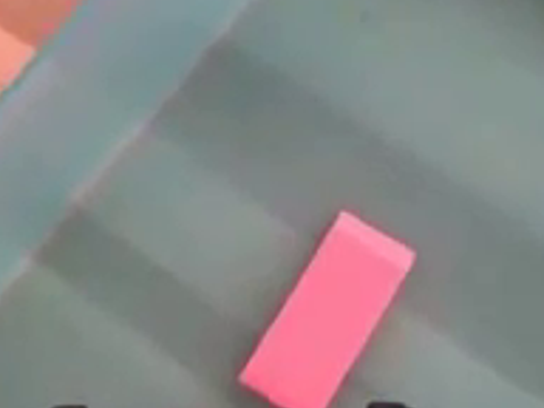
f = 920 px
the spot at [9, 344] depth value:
21.9 cm
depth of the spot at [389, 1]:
25.2 cm
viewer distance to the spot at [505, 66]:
25.0 cm
